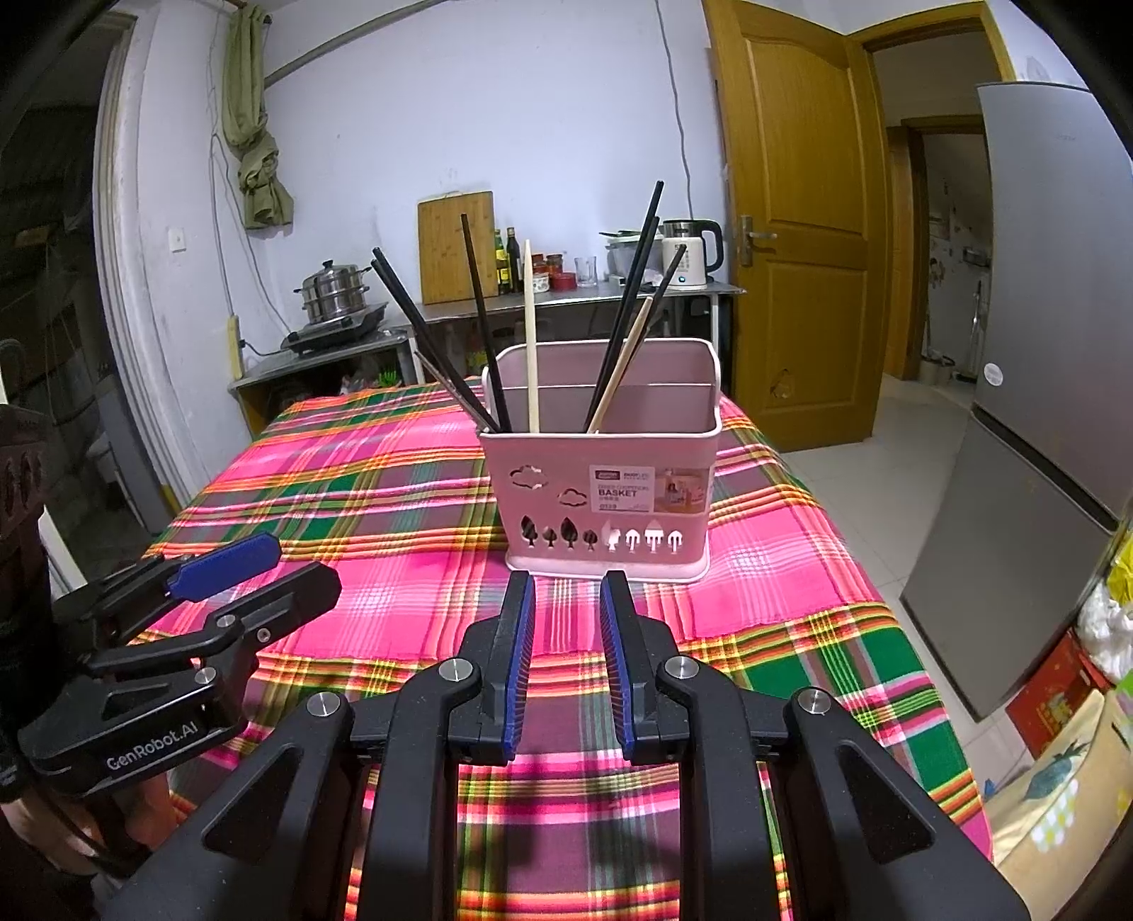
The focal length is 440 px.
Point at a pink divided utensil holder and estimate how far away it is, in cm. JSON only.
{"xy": [619, 496], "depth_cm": 25.9}
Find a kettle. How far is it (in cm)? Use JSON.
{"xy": [678, 232], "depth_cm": 119.3}
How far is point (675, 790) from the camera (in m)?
0.159
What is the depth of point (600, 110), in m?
1.277
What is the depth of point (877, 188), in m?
1.135
